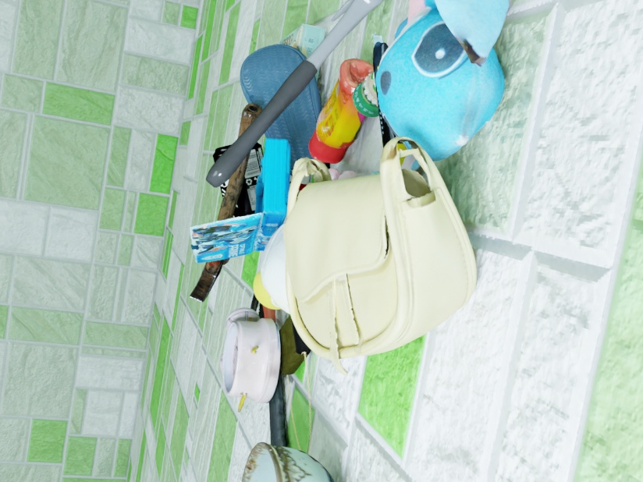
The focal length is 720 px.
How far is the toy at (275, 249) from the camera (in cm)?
82.3
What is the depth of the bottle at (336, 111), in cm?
85.7
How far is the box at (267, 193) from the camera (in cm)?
91.1
